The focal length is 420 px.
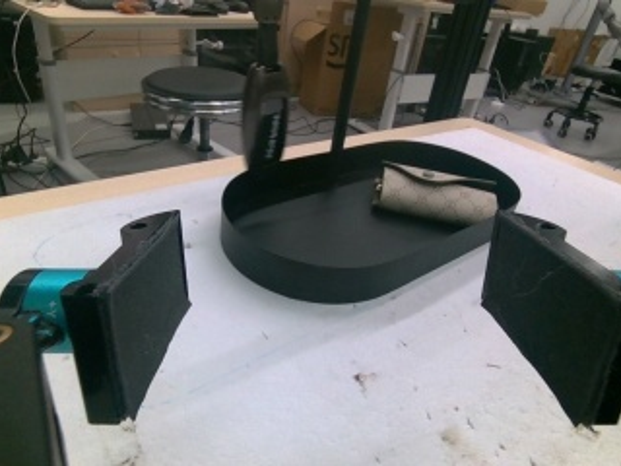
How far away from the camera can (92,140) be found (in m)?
1.941

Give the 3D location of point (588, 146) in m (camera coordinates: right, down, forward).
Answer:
(2.006, -0.624, 3.073)

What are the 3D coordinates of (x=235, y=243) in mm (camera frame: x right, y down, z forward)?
(-50, 7, 279)

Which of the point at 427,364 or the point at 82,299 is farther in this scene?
the point at 427,364

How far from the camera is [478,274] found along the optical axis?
323 millimetres

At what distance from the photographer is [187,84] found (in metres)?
1.086

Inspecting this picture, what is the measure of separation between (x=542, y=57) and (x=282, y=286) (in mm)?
4326

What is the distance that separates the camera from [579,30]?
12.567 feet

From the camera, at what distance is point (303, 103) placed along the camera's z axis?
9.619ft

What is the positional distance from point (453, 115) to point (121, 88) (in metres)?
1.275

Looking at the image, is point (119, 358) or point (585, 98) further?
point (585, 98)

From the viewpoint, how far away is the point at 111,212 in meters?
0.328

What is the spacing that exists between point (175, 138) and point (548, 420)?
2.096 m

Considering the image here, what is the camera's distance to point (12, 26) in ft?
6.538

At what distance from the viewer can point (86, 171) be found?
5.081 feet

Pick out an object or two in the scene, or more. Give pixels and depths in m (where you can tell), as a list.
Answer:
- pouch (437, 195): 0.371 m
- dark tag (266, 125)

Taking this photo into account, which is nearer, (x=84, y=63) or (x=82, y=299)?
(x=82, y=299)

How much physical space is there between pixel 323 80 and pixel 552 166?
2.352m
